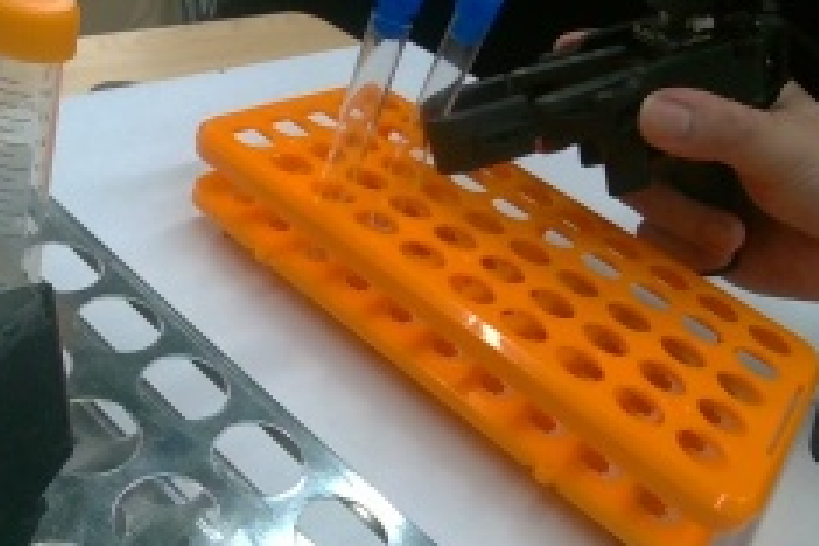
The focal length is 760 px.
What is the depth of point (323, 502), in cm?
15.0
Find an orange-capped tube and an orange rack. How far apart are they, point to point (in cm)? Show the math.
Orange-capped tube: at (29, 15), depth ≈ 15.4 cm
Orange rack: at (624, 376), depth ≈ 25.1 cm
Offset in the image plane ≈ 17.6 cm
Depth offset = 25.1 - 15.4 = 9.7 cm
Straight-line distance = √(offset in the image plane² + depth offset²) = √(17.6² + 9.7²) = 20.1 cm
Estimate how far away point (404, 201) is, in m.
0.306
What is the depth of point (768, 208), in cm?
29.9
